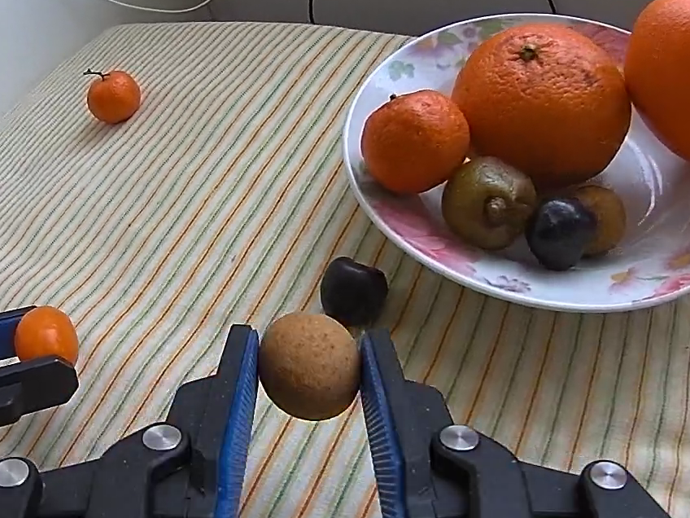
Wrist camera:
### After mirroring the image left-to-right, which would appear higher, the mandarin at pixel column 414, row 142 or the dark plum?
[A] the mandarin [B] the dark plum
[A] the mandarin

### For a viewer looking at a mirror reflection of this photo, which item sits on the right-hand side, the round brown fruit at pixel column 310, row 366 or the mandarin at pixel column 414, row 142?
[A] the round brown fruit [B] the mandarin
[A] the round brown fruit

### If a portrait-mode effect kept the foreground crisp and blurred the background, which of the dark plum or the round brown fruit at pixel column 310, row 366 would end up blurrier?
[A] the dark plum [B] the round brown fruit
[A] the dark plum

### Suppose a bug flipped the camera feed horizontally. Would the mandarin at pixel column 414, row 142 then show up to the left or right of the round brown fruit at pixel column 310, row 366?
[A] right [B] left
[B] left

